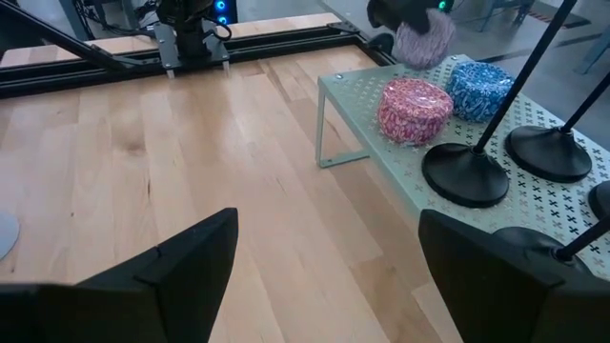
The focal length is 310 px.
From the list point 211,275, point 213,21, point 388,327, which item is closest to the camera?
point 211,275

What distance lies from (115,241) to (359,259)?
0.28 meters

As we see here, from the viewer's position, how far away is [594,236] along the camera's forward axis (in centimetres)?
16.1

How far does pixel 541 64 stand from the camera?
8.289ft

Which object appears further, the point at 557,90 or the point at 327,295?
the point at 557,90

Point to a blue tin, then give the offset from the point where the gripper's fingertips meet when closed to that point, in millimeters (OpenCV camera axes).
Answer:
[480,86], offset (158, -98, 184)

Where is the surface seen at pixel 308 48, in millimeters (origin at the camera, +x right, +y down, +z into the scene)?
(11, -270, 685)

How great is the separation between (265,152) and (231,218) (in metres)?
0.37

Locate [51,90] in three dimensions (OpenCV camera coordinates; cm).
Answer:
(-43.8, -13.7, 53.5)

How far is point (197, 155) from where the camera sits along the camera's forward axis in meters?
0.45

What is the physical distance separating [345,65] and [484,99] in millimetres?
409

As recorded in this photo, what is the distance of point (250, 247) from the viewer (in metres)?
0.36

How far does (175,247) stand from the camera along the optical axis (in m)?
0.07

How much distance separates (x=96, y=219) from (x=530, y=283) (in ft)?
1.40

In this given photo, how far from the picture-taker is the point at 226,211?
0.331 ft

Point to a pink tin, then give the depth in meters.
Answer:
(415, 107), 0.260 meters

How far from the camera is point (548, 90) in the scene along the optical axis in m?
2.26

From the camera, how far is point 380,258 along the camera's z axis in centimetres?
35.6
